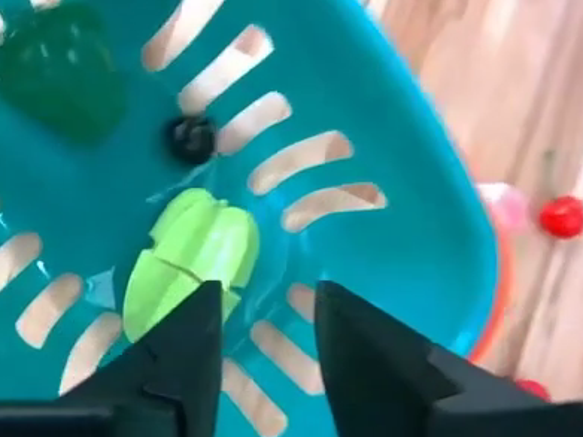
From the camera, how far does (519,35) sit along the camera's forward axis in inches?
12.38

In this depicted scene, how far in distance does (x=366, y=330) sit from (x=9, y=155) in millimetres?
185

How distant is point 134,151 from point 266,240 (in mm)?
80

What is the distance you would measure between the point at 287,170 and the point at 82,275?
111 millimetres

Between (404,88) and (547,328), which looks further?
(547,328)

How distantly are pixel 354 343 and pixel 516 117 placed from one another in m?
0.28

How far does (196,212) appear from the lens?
195 mm

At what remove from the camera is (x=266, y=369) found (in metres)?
0.24

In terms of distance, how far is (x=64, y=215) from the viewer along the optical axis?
0.21 m

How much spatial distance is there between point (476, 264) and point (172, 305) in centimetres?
11.7

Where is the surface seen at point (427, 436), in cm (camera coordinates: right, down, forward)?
(1.6, 2.7, 6.1)

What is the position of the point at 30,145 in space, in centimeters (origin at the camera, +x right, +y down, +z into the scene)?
(-11.6, -3.2, 20.2)

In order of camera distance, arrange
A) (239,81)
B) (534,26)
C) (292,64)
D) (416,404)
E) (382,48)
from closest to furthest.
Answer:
(416,404) < (382,48) < (292,64) < (239,81) < (534,26)

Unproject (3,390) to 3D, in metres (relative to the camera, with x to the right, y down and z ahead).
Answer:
(-0.086, 0.051, 0.134)

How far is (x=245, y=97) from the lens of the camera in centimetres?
22.6

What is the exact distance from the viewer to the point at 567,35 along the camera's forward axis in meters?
0.33

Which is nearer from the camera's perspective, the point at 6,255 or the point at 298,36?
the point at 298,36

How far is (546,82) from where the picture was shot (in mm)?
323

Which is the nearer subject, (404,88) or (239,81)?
(404,88)

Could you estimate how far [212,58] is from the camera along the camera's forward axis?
217 mm

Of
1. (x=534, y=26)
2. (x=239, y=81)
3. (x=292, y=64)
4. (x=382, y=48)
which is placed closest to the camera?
(x=382, y=48)

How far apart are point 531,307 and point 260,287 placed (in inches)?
7.27

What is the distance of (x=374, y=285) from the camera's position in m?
0.23
